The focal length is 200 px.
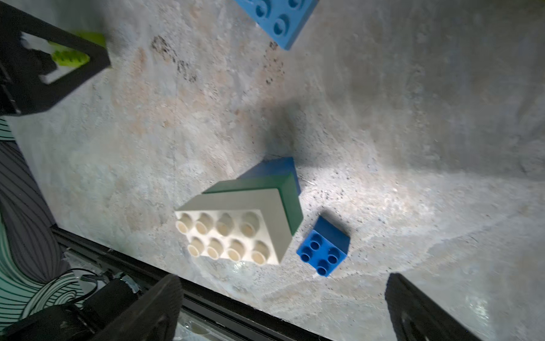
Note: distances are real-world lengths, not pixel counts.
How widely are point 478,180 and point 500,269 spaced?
0.061 meters

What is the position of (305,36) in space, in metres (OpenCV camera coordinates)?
(0.023, -0.083, 0.135)

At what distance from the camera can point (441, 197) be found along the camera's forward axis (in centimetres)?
13.0

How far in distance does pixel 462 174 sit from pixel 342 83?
3.56 inches

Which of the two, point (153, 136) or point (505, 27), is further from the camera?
point (153, 136)

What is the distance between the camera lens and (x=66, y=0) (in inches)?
8.92

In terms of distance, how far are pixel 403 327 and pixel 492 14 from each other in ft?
0.467

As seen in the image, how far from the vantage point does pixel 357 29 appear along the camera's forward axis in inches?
4.78

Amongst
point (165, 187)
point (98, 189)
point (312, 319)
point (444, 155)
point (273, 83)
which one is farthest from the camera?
point (98, 189)

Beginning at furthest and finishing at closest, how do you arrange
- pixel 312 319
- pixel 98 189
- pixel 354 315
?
pixel 98 189
pixel 312 319
pixel 354 315

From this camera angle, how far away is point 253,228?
98mm

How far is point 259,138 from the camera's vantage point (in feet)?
0.581

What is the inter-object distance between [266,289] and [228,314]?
101 millimetres

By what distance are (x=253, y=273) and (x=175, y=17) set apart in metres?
0.248

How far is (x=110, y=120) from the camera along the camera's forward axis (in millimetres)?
266

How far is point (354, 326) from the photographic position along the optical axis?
0.199m

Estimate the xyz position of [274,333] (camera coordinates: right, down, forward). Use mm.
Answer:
(3, 189, 258)

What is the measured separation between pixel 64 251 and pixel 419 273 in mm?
763

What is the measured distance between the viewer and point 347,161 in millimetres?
150

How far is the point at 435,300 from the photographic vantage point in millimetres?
154

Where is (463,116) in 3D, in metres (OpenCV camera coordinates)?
(0.109, -0.029, 0.112)

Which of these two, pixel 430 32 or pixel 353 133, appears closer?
pixel 430 32

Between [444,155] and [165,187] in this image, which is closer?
[444,155]
